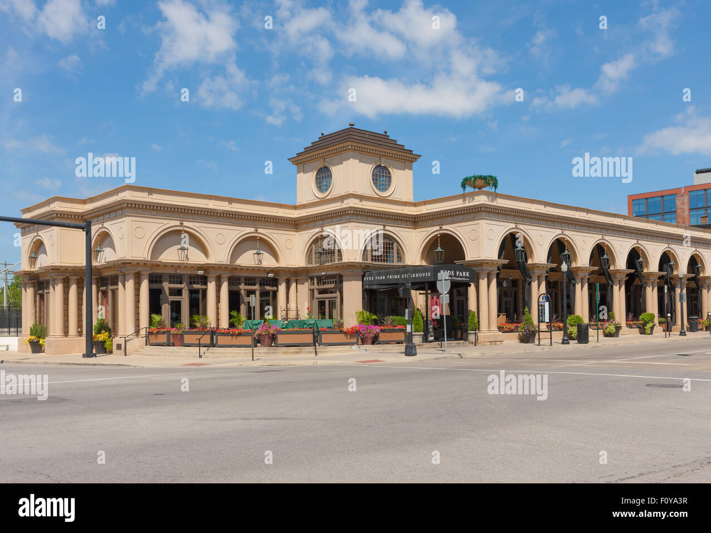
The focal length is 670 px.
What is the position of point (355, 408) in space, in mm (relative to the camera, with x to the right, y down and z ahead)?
(-1, 2618, 12274)

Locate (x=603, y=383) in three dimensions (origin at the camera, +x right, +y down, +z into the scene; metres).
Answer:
(5.85, 2.77, 15.71)

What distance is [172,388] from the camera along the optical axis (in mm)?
16514

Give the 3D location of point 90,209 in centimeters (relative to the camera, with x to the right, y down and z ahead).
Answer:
(-1508, -322, 3772)

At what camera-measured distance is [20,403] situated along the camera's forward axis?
13887 millimetres

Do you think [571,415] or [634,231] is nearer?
[571,415]

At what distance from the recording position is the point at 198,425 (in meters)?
10.6

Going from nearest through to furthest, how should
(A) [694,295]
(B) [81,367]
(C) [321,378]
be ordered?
(C) [321,378] → (B) [81,367] → (A) [694,295]

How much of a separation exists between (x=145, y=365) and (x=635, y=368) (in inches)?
713

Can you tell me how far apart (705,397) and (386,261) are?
26.7 meters

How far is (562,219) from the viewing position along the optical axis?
138 ft

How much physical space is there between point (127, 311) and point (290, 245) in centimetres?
1089

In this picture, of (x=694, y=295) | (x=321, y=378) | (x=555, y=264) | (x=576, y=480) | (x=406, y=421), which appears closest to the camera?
(x=576, y=480)

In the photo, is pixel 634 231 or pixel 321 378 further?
pixel 634 231

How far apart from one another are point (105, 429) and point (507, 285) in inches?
1430

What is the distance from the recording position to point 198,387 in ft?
55.1

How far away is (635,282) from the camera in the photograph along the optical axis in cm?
5443

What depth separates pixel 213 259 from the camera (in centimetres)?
3759

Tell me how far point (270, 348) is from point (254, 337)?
118 cm

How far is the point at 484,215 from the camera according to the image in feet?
122

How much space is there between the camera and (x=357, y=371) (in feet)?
70.2

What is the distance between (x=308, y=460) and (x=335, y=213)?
101 feet

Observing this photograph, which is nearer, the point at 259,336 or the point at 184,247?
the point at 259,336
